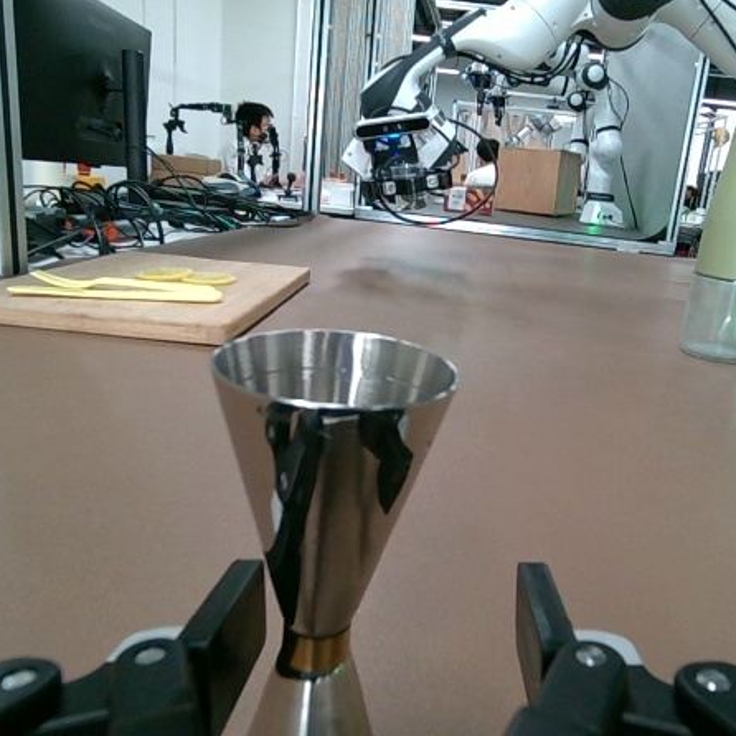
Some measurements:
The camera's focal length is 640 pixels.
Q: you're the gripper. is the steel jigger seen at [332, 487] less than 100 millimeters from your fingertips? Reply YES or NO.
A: YES
